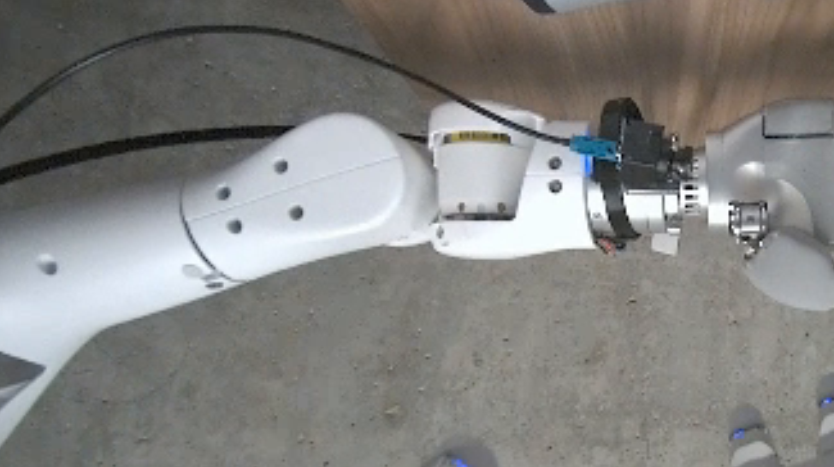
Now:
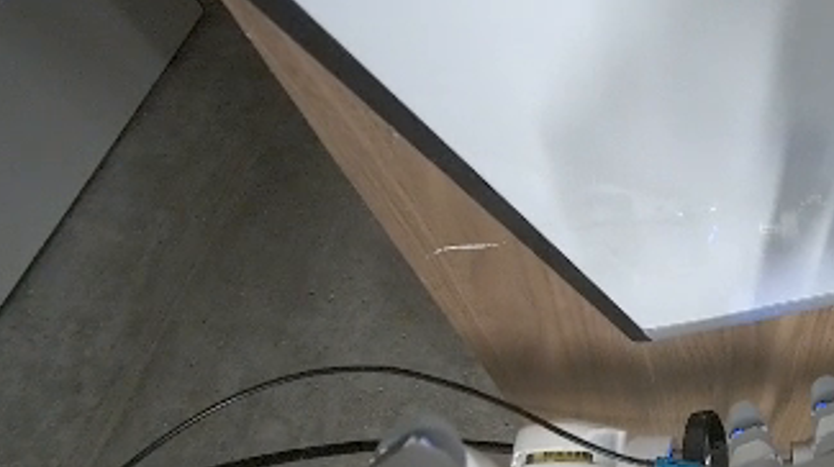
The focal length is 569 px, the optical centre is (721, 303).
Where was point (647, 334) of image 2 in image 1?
[551, 4]
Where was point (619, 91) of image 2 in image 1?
out of view
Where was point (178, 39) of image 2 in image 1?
out of view
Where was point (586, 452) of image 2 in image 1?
[503, 134]
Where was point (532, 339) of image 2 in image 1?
[426, 7]
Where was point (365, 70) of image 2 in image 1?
out of view
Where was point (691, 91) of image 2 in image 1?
out of view
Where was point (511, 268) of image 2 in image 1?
out of view
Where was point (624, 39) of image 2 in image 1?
out of view
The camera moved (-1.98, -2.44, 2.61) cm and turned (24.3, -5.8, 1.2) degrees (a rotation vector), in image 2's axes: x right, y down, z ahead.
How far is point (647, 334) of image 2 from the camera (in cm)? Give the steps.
Match in image 1: (551, 4)
Lens distortion: small, but non-square pixels can throw off triangulation
Estimated depth ≈ 34.9 cm
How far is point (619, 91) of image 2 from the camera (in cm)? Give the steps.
Match in image 1: out of view, so can't triangulate
Estimated depth ≈ 19.6 cm
